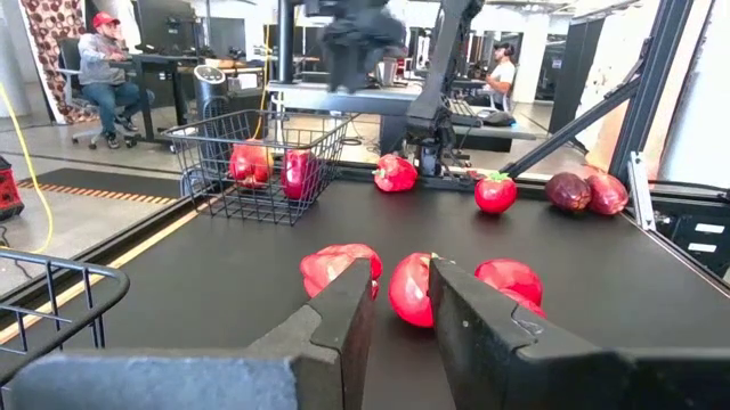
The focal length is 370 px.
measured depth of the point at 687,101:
3.28 metres.
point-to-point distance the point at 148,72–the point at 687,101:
5.38 metres.
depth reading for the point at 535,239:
0.55 metres.
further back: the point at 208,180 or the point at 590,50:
The point at 590,50.
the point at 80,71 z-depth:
3.82 metres.
